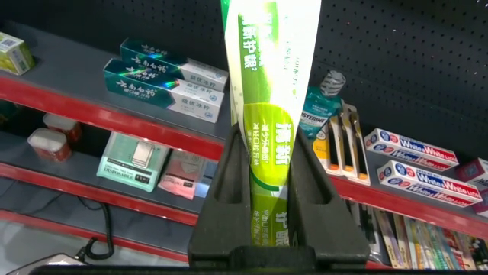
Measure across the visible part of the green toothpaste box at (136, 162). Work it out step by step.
True size ≈ 18.1 cm
Endpoints: (104, 152), (160, 170)
Size in pixels = sqrt((160 - 104)^2 + (170 - 152)^2) = 59 px
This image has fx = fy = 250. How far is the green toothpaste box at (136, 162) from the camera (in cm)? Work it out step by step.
Distance from the camera = focal length * true size / size in pixels = 250 * 18.1 / 59 = 76.7 cm
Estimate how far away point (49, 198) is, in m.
1.086
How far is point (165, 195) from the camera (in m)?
0.819
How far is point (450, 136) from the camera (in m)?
0.711
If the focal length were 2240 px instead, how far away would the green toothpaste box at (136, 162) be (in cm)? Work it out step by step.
Distance from the camera = focal length * true size / size in pixels = 2240 * 18.1 / 59 = 687.2 cm
